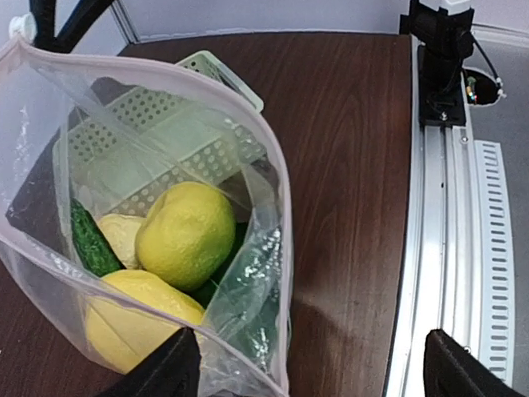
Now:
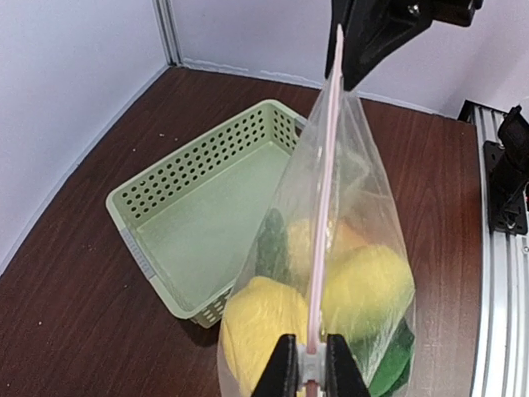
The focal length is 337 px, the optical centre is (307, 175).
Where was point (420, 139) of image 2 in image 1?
[347, 55]
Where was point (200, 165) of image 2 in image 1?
[135, 111]
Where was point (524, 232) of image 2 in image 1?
[462, 123]
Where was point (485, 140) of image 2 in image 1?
[418, 45]
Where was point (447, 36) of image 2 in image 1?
out of view
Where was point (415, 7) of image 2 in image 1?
moved
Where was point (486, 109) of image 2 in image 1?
hidden
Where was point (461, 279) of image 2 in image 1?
[384, 175]
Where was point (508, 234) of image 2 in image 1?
[443, 127]
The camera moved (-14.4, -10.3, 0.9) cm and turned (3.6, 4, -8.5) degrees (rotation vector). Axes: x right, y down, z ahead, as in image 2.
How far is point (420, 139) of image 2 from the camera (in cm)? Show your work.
Match in image 1: (347, 55)
Lens distortion: too large to triangulate
Estimated depth ≈ 58.4 cm
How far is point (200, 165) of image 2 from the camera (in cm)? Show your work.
Match in image 1: (135, 111)
Lens distortion: too large to triangulate
Estimated depth ≈ 48.0 cm
